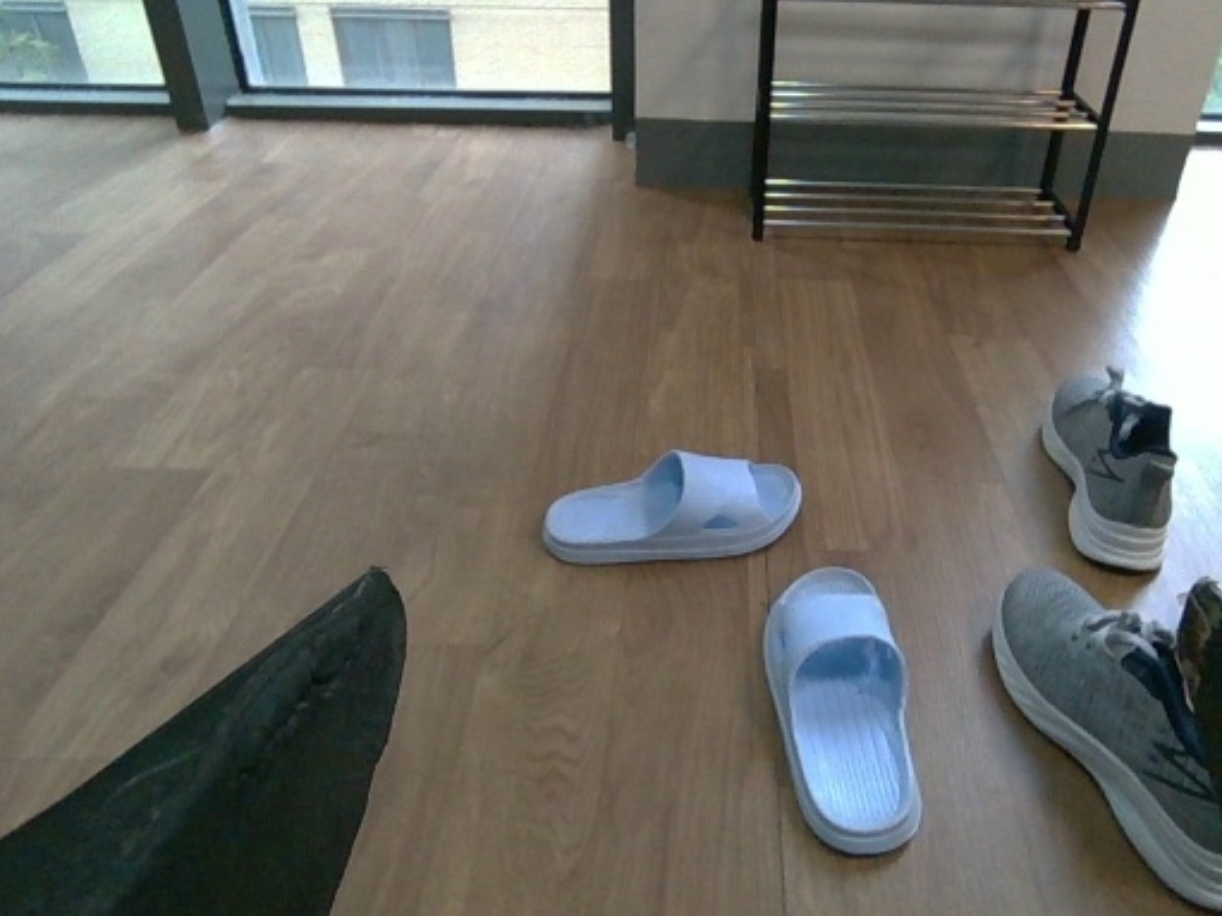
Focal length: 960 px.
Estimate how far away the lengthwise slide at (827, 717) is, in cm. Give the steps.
Real size ≈ 9.1 cm
Edge pixels: (781, 729), (906, 697)
Size in pixels = sqrt((906 - 781)^2 + (729 - 697)^2) = 129 px
Distance = focal length * real size / size in pixels = 960 * 9.1 / 129 = 67.7 cm
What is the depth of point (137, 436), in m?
0.98
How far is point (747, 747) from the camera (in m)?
0.67
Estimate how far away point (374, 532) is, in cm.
85.8
